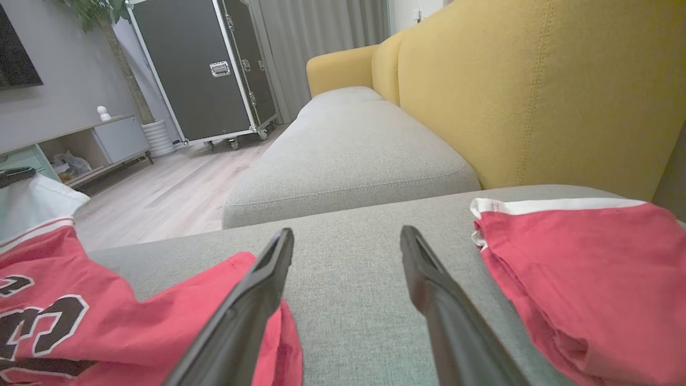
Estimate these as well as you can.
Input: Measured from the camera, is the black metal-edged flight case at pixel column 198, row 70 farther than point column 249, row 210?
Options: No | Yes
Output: Yes
